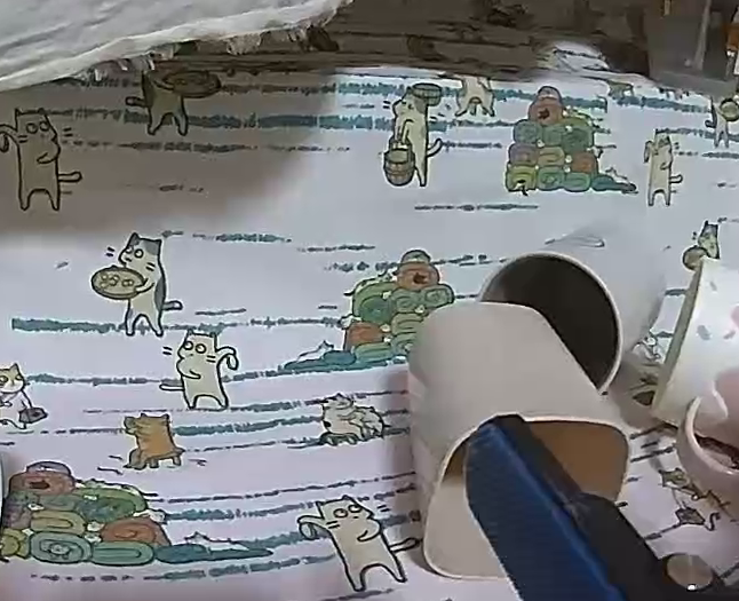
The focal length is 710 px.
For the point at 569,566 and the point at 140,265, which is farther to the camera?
the point at 140,265

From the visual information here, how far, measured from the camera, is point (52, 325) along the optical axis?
32.6cm

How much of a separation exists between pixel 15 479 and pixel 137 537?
0.198 feet

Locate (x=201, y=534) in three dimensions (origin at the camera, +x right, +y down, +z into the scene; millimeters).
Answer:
(-58, 88, 248)

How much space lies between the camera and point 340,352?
1.265 feet

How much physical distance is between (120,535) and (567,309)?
282 millimetres

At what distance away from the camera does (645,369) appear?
40.2 cm

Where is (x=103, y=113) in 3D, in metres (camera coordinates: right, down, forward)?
(-0.125, -0.089, 0.309)

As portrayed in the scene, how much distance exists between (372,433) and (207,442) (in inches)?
2.99

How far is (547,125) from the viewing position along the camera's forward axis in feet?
1.334

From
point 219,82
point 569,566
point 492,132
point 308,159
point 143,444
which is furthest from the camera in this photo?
point 492,132

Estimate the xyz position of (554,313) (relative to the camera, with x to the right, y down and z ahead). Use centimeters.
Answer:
(11.2, 0.9, 41.3)

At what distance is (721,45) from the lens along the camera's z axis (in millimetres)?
434

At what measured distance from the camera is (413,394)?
0.940 ft

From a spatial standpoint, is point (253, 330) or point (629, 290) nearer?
point (629, 290)

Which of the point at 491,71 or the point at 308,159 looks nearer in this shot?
the point at 308,159

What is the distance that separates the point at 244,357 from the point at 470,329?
132 millimetres

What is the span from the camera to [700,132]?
18.05 inches

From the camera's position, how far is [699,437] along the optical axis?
32.9 centimetres

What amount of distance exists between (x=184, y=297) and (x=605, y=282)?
0.211m

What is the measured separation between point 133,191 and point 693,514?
0.306 metres

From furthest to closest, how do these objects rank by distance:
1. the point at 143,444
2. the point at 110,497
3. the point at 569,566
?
the point at 143,444
the point at 110,497
the point at 569,566

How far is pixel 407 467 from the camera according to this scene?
0.304 metres
